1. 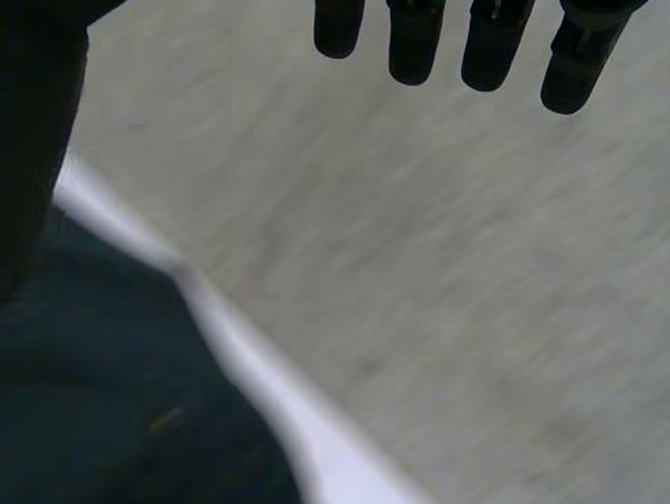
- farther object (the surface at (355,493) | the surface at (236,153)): surface at (236,153)
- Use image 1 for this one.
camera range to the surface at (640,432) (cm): 52
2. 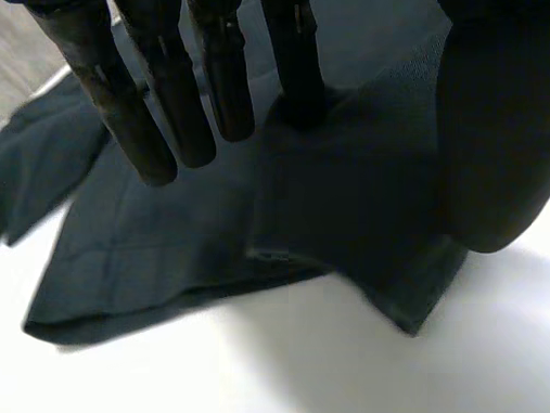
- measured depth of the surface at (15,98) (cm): 64
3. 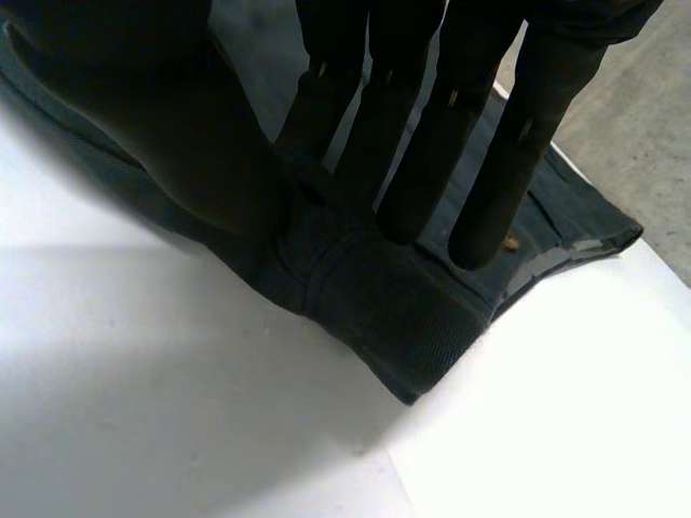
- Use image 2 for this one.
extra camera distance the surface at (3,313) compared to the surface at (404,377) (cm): 11
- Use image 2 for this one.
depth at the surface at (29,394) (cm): 22
